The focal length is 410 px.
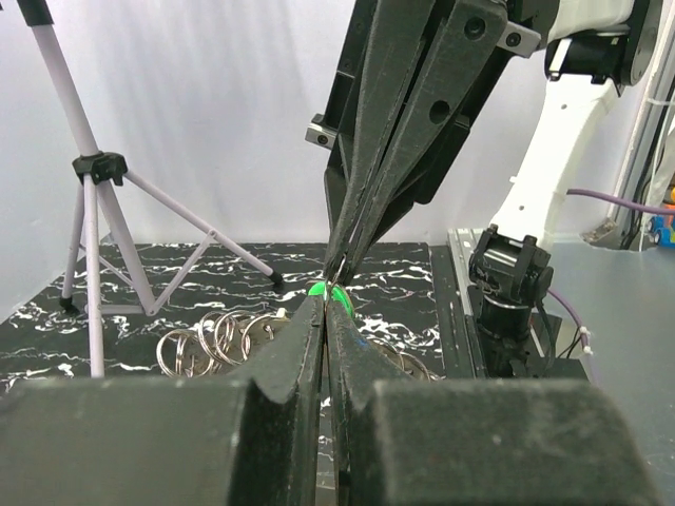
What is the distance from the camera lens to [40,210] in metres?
0.758

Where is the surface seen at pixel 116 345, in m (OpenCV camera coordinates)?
(-0.314, 0.131, 0.604)

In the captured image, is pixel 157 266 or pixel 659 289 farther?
pixel 157 266

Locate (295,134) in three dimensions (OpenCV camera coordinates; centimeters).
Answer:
(-6.1, -21.9, 74.3)

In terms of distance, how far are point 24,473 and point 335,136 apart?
213 mm

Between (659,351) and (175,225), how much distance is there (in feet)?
2.814

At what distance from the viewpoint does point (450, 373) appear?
515 millimetres

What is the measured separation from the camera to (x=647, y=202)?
2.267ft

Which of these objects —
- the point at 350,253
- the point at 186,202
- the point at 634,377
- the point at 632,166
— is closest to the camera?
the point at 350,253

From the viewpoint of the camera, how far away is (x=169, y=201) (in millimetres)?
556

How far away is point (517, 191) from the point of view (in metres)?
0.483

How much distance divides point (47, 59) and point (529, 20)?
0.470 meters

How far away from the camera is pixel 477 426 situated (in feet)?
0.103

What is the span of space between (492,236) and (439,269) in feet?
0.757

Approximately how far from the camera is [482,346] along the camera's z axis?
541mm

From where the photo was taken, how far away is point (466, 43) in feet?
0.522

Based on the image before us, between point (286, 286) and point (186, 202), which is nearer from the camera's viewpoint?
point (286, 286)

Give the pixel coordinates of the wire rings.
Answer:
(212, 342)
